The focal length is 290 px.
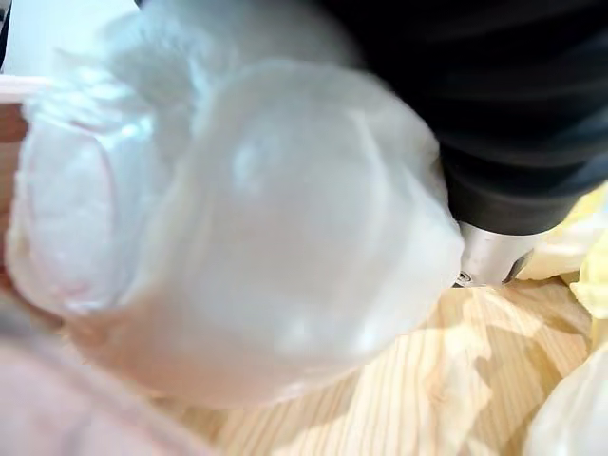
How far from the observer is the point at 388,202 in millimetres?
76

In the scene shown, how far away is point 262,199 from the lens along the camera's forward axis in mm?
70

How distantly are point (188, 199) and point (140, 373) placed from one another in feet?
0.17

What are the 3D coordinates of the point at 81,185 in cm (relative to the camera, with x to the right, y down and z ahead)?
(-5.9, -1.3, 7.3)

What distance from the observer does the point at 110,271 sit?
0.07 meters

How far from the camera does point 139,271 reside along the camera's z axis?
7.1 cm

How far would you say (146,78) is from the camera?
0.07 m

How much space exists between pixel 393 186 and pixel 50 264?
0.09 metres

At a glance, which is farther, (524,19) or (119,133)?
(119,133)

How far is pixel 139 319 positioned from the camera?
0.243 feet

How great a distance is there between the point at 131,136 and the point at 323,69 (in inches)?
1.94

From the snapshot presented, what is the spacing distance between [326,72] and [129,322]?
0.08 meters

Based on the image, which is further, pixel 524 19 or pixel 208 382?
pixel 208 382

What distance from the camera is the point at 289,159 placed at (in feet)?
0.23

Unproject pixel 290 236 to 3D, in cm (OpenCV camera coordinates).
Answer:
(-0.5, 0.0, 7.3)

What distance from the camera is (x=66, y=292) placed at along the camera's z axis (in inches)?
3.01

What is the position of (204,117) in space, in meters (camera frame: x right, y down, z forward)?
(-0.025, -0.028, 0.068)

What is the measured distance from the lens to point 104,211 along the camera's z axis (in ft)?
0.24
